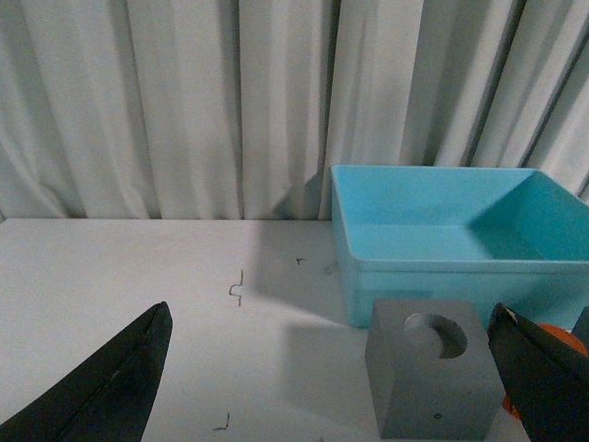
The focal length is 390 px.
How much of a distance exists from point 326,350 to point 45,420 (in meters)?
0.38

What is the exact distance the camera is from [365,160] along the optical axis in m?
0.58

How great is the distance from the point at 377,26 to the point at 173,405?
0.47m

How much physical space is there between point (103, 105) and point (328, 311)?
404 millimetres

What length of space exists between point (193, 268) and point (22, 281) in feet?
0.73

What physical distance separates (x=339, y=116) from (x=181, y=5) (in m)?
0.24

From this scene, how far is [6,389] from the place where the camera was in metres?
0.37

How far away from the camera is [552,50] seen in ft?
1.65

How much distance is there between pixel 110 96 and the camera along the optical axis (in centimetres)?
52.2

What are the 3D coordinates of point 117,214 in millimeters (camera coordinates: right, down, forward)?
(-289, -10, 632)

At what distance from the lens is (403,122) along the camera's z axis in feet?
1.81

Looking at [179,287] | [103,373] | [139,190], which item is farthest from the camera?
[139,190]

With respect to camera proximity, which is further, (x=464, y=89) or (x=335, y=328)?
(x=464, y=89)

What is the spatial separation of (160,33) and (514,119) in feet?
1.60

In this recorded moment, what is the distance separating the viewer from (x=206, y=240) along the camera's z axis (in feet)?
1.94

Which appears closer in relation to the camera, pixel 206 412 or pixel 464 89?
pixel 206 412

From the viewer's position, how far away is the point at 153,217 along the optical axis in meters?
0.65

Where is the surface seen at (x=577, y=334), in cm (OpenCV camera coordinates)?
(26.1, 10.5, 36.2)

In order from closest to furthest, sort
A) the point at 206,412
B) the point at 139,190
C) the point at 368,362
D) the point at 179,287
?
1. the point at 206,412
2. the point at 368,362
3. the point at 179,287
4. the point at 139,190

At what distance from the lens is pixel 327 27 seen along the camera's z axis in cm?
48.7

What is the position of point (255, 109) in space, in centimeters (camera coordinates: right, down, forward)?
(-5.2, -15.0, 52.8)

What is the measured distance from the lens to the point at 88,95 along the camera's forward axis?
20.29 inches

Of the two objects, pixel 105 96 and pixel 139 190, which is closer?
pixel 105 96
